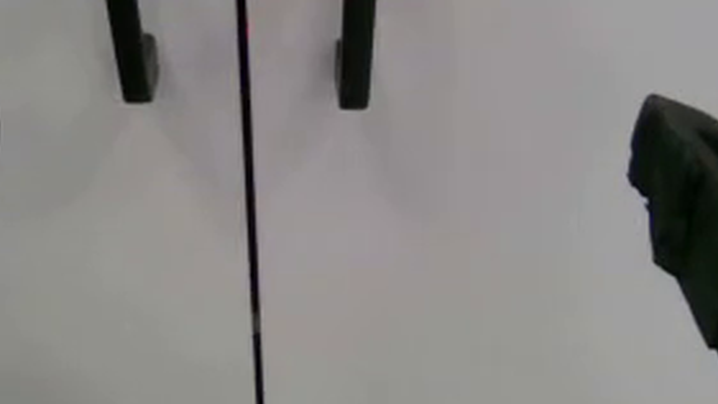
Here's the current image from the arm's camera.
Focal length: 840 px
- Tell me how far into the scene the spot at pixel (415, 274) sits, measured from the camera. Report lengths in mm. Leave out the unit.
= 367
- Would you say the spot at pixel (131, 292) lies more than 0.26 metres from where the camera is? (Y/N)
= Y
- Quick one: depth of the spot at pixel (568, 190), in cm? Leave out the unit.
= 33.6
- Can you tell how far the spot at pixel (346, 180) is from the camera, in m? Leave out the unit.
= 0.326
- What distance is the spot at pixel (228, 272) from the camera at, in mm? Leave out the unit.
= 362
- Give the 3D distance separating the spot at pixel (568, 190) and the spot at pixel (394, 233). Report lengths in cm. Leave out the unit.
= 7.0
